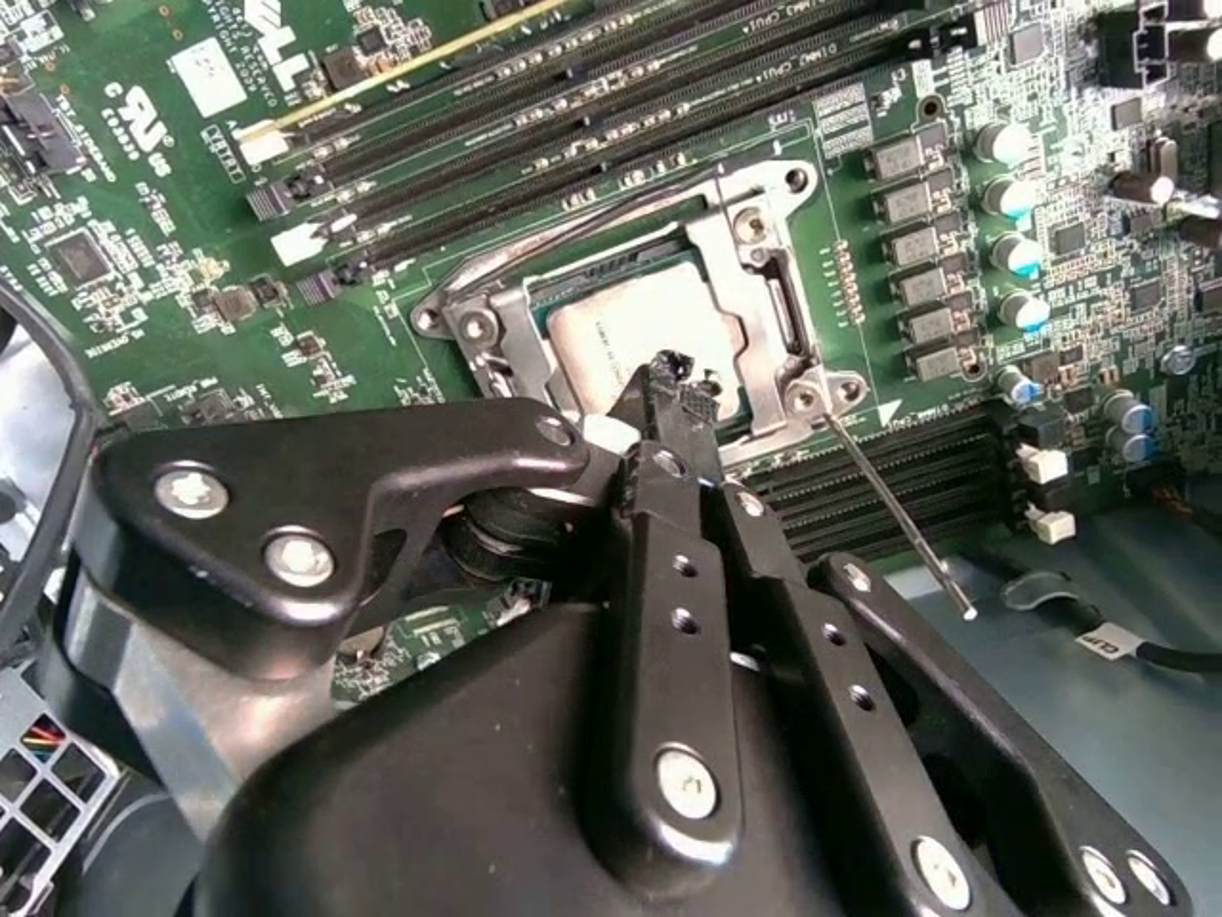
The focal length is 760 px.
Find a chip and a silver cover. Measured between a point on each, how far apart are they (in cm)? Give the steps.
Chip: at (631, 331), depth ≈ 18.3 cm
Silver cover: at (774, 308), depth ≈ 18.1 cm
Difference across the image ≈ 3.5 cm
Depth difference = 18.3 − 18.1 = 0.2 cm
Total distance = √(difference across the image² + depth difference²) = √(3.5² + 0.2²) = 3.5 cm
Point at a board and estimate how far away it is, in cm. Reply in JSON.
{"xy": [155, 115], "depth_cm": 16.8}
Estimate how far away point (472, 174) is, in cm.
17.1
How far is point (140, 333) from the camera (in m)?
0.19
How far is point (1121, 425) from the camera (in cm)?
19.3
